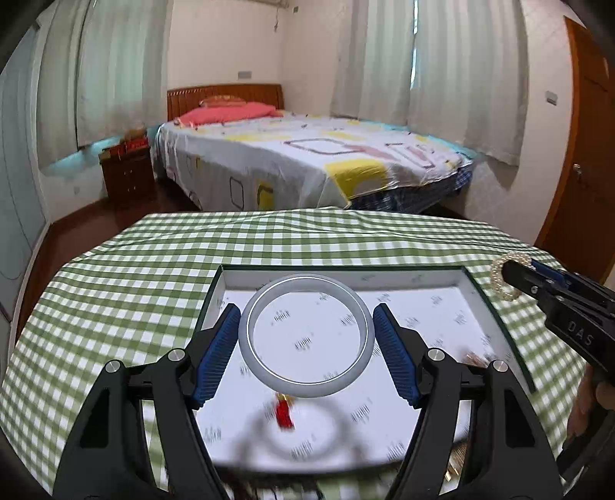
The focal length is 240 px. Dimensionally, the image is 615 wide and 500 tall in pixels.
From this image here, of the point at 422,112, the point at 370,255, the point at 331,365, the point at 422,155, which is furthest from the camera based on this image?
the point at 422,112

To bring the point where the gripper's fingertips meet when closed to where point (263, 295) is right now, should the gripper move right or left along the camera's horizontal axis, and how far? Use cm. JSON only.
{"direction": "left", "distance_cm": 2.4}

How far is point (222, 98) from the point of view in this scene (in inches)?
67.55

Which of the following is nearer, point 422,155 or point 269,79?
point 422,155

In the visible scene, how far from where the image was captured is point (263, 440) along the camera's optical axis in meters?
0.139

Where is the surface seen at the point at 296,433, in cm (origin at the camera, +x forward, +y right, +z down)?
(14.6, -0.9, 14.8)

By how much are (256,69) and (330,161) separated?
8.020ft

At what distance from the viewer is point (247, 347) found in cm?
10.4

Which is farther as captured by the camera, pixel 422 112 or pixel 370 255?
pixel 422 112

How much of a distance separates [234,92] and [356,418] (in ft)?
8.851

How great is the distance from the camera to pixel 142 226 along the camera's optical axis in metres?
0.433

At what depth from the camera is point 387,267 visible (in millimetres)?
275

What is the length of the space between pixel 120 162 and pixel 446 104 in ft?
7.981

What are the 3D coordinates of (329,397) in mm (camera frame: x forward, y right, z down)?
(176, 18, 129)

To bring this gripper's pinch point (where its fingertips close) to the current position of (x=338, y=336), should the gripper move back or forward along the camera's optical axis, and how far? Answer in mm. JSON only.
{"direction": "forward", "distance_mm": 100}

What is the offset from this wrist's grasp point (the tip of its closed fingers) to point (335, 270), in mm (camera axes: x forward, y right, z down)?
(143, 32, -9)

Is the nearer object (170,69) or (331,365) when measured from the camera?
(331,365)

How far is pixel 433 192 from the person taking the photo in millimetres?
979

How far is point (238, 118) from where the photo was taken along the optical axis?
5.528 feet

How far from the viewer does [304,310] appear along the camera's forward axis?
257 millimetres

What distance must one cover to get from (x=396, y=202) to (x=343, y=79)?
5.567ft

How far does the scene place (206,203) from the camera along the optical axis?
1.062 metres

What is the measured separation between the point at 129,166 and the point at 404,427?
6.919 ft

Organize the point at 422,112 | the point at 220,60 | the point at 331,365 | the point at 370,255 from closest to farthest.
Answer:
the point at 331,365
the point at 370,255
the point at 422,112
the point at 220,60

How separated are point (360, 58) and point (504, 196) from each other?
61.95 inches

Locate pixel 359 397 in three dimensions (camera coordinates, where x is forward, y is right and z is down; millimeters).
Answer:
(175, 45, 131)

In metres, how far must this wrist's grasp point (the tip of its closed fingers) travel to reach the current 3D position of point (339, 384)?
0.046
